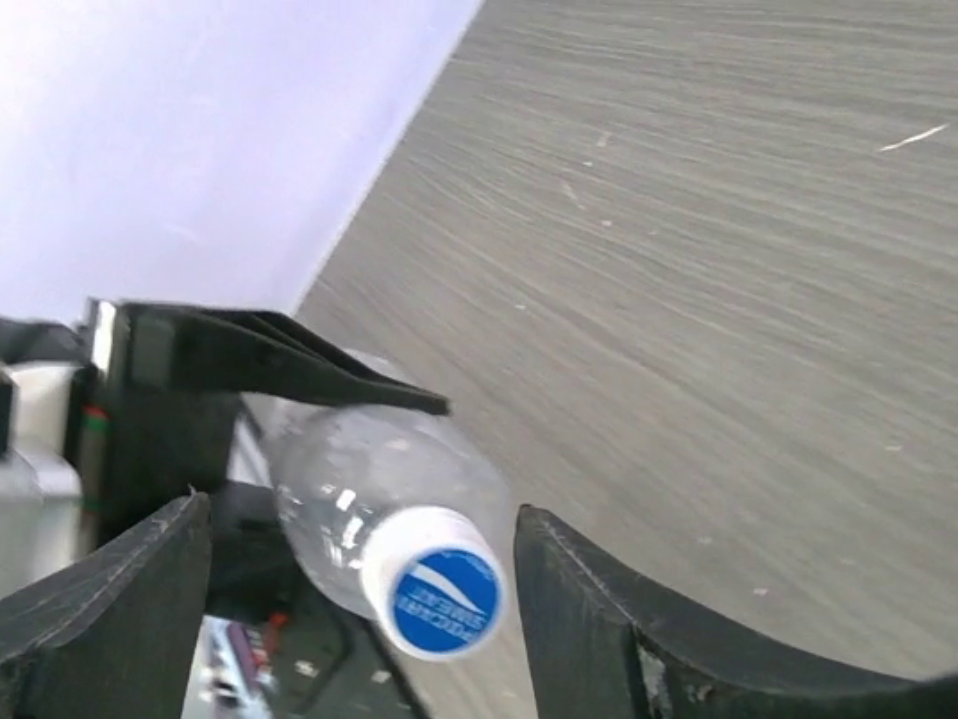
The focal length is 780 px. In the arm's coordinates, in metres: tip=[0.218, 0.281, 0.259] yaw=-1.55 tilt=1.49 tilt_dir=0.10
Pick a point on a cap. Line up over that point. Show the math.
Cap: at (429, 567)
Spot straight below the gripper: (475, 567)
Error right in the image ≈ -0.005 m
Error up in the image ≈ -0.001 m
Image right, in the arm's axes = (cos(yaw), sin(yaw)) = (cos(-1.55), sin(-1.55)) = (0.021, -1.000)
Image up, in the arm's axes = (-sin(yaw), cos(yaw)) = (1.000, 0.021)
Move = error right · image right + error up · image up = -0.005 · (0.021, -1.000) + (-0.001) · (1.000, 0.021) = (-0.001, 0.005) m
New position = tip + move = (0.218, 0.281) + (-0.001, 0.005) = (0.217, 0.286) m
Length of the move = √((-0.001)² + 0.005²) = 0.005 m
Lined up to begin with (within 0.02 m)? 0.005 < 0.02, so yes
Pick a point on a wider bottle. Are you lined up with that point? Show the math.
Wider bottle: at (345, 465)
Spot straight below the gripper: (475, 567)
Error right in the image ≈ -0.041 m
Error up in the image ≈ 0.043 m
Image right, in the arm's axes = (cos(yaw), sin(yaw)) = (cos(-1.55), sin(-1.55)) = (0.021, -1.000)
Image up, in the arm's axes = (-sin(yaw), cos(yaw)) = (1.000, 0.021)
Move = error right · image right + error up · image up = -0.041 · (0.021, -1.000) + 0.043 · (1.000, 0.021) = (0.042, 0.042) m
New position = tip + move = (0.218, 0.281) + (0.042, 0.042) = (0.260, 0.323) m
Length of the move = √(0.042² + 0.042²) = 0.059 m
Lined up (within 0.02 m)? 0.059 ≥ 0.02, so no
